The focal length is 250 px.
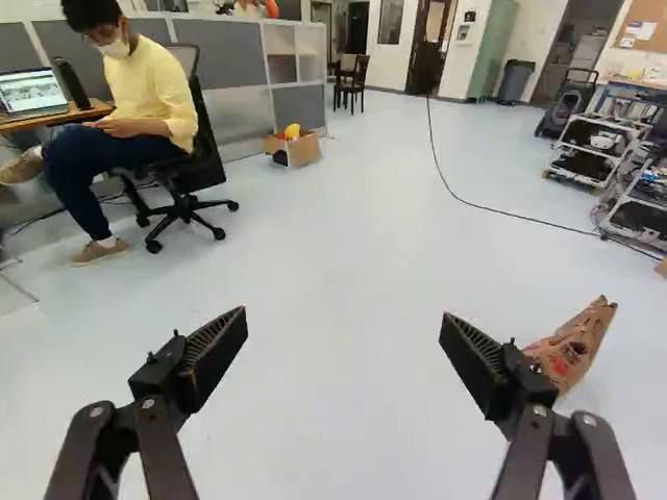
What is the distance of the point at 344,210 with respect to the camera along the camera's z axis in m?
1.960

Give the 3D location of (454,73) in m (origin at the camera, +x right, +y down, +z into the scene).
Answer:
(2.549, -4.238, 5.536)

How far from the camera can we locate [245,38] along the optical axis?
7.108 ft

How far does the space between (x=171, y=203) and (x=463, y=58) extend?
21.371 ft

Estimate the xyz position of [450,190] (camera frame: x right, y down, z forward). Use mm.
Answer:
(1002, -651, 2286)

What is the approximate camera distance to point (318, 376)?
0.992 metres

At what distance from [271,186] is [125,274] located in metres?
1.279

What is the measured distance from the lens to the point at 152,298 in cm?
124.9

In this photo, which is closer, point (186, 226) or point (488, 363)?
point (488, 363)

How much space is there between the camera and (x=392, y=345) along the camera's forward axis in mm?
1117

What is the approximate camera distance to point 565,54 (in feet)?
16.384

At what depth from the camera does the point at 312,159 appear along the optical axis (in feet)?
8.774

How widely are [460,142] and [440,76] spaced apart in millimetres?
3832

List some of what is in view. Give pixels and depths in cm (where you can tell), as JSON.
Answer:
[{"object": "office chair", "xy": [188, 198]}, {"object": "bag", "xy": [576, 349], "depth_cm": 79.6}]

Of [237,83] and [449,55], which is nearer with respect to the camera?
[237,83]

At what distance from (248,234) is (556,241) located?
2.138m

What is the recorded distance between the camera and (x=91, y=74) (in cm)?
153.4

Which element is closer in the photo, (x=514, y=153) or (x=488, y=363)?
(x=488, y=363)
